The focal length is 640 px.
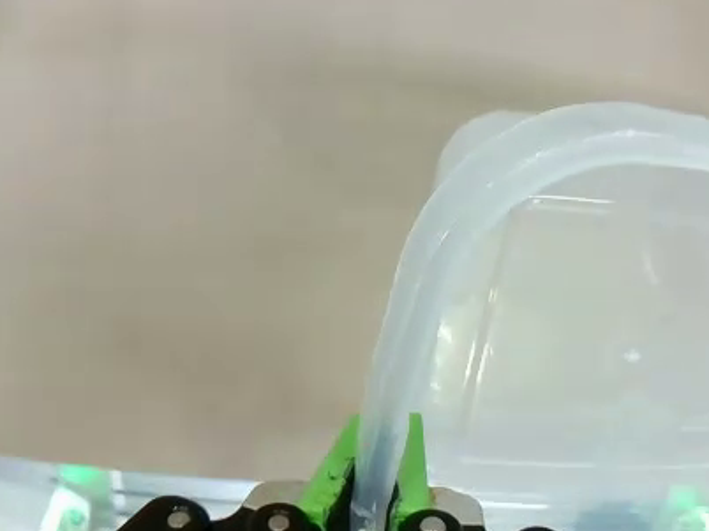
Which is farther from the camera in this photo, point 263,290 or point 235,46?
point 263,290

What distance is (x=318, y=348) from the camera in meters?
0.383

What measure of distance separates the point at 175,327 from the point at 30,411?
0.127 metres

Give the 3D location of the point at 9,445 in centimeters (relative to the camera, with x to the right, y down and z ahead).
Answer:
(-24.3, 12.5, 39.4)

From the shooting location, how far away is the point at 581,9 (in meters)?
0.326

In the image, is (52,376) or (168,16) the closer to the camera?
(168,16)

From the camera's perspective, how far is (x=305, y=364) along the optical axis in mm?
386

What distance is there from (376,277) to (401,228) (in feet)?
0.106

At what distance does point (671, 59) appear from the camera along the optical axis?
1.106 ft

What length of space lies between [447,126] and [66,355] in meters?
0.269

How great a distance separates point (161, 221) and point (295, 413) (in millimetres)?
147

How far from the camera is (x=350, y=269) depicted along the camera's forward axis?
36.7cm

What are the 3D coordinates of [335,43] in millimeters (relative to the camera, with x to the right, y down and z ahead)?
(-9, -118, 325)

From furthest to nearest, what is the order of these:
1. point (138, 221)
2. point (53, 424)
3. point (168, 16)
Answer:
1. point (53, 424)
2. point (138, 221)
3. point (168, 16)

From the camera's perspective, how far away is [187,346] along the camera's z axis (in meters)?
0.377

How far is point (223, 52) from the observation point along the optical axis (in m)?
0.322

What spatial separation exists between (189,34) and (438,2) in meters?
0.133

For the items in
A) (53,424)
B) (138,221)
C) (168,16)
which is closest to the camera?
(168,16)

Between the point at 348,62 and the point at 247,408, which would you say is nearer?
the point at 348,62

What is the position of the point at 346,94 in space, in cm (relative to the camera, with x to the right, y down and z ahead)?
(-0.4, -9.2, 33.5)

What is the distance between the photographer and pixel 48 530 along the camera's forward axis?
0.505 metres

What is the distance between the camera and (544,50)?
13.11 inches

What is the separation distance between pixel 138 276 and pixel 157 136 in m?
0.083
